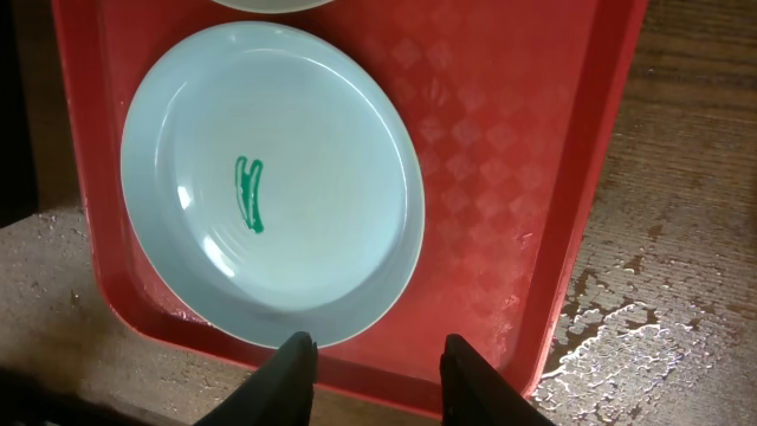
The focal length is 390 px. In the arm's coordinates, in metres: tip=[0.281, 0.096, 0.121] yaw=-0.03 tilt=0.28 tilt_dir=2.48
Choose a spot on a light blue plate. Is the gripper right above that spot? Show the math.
Light blue plate: pixel (272, 182)
Going straight down, the gripper lands at: (426, 222)
Error right in the image ≈ -0.093 m
Error up in the image ≈ 0.015 m
Image right, in the arm's axes = (cos(yaw), sin(yaw)) = (cos(-0.03), sin(-0.03)) = (1.000, -0.030)
Image up, in the arm's axes = (-sin(yaw), cos(yaw)) = (0.030, 1.000)
Move = error right × image right + error up × image up = -0.093 × (1.000, -0.030) + 0.015 × (0.030, 1.000) = (-0.093, 0.018) m
New position = tip + move = (0.281, 0.096) + (-0.093, 0.018) = (0.188, 0.114) m
Length of the move = √((-0.093)² + 0.018²) = 0.095 m
Lined up (within 0.02 m)? 0.095 ≥ 0.02, so no
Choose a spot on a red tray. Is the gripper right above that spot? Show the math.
Red tray: pixel (498, 71)
Going straight down, the gripper lands at: (426, 222)
Error right in the image ≈ 0.031 m
Error up in the image ≈ 0.077 m
Image right, in the arm's axes = (cos(yaw), sin(yaw)) = (cos(-0.03), sin(-0.03)) = (1.000, -0.030)
Image up, in the arm's axes = (-sin(yaw), cos(yaw)) = (0.030, 1.000)
Move = error right × image right + error up × image up = 0.031 × (1.000, -0.030) + 0.077 × (0.030, 1.000) = (0.033, 0.076) m
New position = tip + move = (0.281, 0.096) + (0.033, 0.076) = (0.314, 0.172) m
Length of the move = √(0.033² + 0.076²) = 0.083 m
Lined up (within 0.02 m)? 0.083 ≥ 0.02, so no
